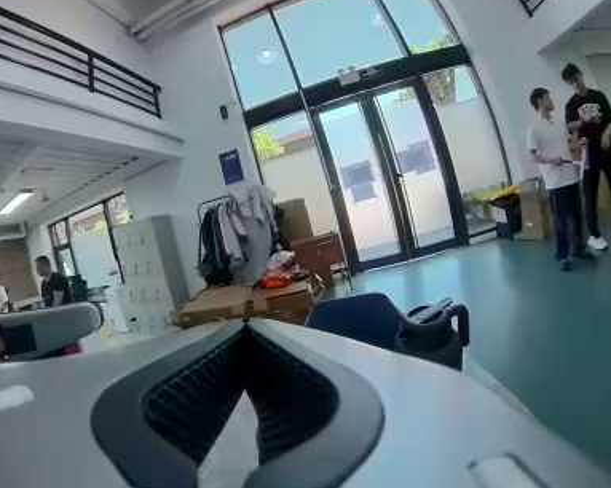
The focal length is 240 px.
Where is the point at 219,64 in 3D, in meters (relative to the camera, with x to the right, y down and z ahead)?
(-1.132, -2.535, 2.678)

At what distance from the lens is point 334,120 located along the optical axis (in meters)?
2.949

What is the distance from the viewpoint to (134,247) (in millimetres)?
2868

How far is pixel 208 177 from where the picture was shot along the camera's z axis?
3.004 metres

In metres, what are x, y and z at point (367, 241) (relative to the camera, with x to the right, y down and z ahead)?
(0.812, -0.022, 3.220)

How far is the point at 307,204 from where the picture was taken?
3.198m

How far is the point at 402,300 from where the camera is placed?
90.23 inches

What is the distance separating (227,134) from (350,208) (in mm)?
1905

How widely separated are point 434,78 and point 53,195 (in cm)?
644.6

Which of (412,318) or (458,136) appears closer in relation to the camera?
(412,318)

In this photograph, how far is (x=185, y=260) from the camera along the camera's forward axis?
3272 mm

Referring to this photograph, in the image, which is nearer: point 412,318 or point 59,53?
point 412,318

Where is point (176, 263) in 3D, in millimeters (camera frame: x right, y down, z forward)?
(-1821, 336, 3153)

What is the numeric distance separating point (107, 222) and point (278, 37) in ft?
14.372

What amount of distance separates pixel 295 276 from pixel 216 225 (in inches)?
43.64

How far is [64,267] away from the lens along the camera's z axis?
3870 millimetres

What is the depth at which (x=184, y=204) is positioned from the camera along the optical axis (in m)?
3.112

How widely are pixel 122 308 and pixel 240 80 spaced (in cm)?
401.5

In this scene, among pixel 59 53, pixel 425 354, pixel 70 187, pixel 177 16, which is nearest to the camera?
pixel 425 354

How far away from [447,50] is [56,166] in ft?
18.071

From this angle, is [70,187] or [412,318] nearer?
[412,318]

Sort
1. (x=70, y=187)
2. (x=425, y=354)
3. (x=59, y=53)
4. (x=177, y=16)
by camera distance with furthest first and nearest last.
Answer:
(x=70, y=187)
(x=177, y=16)
(x=59, y=53)
(x=425, y=354)

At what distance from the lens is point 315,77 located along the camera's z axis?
2.819 m
